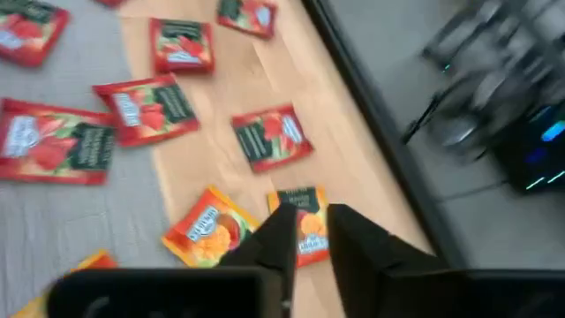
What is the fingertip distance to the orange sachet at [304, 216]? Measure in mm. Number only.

184

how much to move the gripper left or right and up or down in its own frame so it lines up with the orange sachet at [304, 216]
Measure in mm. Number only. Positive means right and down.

7, 99

